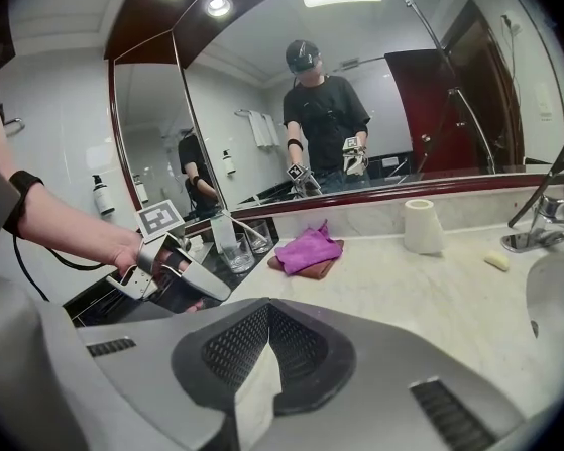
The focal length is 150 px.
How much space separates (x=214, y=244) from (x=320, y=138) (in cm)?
87.0

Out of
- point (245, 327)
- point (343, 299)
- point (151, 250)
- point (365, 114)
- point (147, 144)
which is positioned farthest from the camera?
point (147, 144)

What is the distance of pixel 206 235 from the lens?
61.3cm

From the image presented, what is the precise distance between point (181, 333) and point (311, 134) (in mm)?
1086

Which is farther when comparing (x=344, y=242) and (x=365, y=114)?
(x=365, y=114)

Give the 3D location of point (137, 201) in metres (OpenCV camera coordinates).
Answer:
(-0.640, -0.105, 0.507)

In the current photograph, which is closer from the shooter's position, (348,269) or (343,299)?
(343,299)

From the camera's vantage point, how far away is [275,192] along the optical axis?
159.0 centimetres

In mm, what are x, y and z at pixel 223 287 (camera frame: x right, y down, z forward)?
(-86, 92, 207)

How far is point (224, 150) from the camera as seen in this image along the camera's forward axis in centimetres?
97.1

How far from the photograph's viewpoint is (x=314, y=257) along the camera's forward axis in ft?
1.131

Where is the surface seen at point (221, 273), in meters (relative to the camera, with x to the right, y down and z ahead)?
(-0.183, 0.149, 0.431)

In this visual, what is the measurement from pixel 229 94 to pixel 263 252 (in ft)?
4.651

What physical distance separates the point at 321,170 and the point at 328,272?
2.704ft

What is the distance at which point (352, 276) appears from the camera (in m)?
0.290

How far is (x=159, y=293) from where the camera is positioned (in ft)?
0.576

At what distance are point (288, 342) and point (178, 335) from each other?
6.0 cm

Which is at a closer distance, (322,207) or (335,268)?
(335,268)

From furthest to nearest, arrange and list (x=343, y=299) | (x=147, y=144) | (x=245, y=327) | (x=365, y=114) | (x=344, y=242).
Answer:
(x=147, y=144), (x=365, y=114), (x=344, y=242), (x=343, y=299), (x=245, y=327)

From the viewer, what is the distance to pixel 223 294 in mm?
204

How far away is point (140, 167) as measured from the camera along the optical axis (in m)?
1.251

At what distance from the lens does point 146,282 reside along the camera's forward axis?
6.14 inches

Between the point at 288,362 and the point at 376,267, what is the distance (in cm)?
28.7
